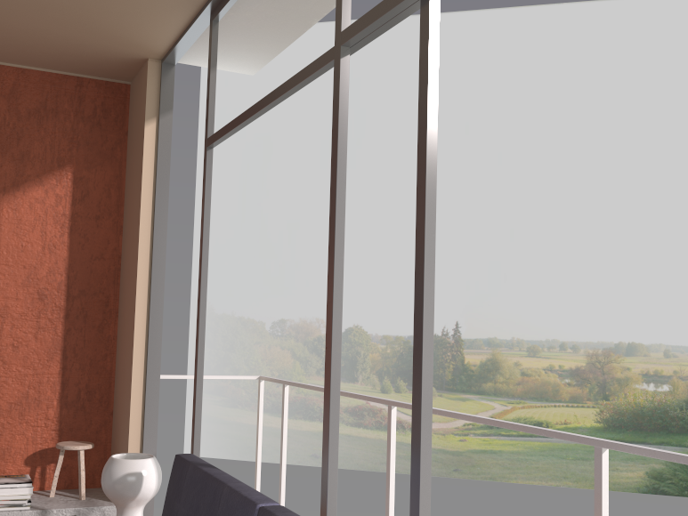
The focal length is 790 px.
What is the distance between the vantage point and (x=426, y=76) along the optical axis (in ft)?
7.41

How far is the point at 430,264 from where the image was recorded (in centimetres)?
221

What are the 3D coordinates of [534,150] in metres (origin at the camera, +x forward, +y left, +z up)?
(21.30, -5.05, 2.85)

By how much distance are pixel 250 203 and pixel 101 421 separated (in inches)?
702

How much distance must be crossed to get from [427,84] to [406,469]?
65.6 ft

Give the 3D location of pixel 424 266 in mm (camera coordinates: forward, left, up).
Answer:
(2204, -224, -24)

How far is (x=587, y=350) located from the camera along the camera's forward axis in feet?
67.3

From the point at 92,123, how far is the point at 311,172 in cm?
1722

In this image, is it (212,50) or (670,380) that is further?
(670,380)

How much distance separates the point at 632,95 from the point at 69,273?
1860cm

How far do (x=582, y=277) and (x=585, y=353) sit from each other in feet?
6.43

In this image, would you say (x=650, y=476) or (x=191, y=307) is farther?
(x=191, y=307)

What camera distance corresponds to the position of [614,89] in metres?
21.0

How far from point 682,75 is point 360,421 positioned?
12.3 metres

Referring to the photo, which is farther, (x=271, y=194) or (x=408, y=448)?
(x=271, y=194)

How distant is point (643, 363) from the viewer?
2019 cm

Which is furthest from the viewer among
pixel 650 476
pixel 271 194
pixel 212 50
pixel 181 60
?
pixel 271 194

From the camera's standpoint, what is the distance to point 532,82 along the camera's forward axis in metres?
21.5

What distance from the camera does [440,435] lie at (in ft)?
69.3

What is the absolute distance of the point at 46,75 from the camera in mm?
5404

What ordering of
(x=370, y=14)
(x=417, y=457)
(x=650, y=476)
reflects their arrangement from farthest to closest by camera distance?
(x=650, y=476)
(x=370, y=14)
(x=417, y=457)

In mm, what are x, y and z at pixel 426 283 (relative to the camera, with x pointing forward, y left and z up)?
(2202, -228, -70)

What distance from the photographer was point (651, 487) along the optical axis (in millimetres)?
19858
